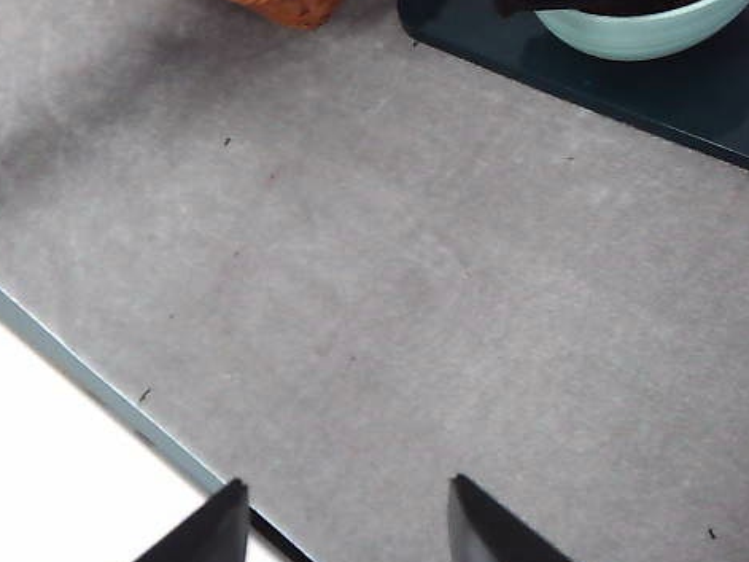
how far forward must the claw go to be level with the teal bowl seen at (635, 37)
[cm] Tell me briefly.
Around 22.6 centimetres forward.
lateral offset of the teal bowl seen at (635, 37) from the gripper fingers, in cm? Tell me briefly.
Just about 12.3 centimetres to the right.
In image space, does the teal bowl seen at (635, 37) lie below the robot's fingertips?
No.
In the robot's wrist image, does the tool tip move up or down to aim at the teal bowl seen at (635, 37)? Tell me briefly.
The answer is up.
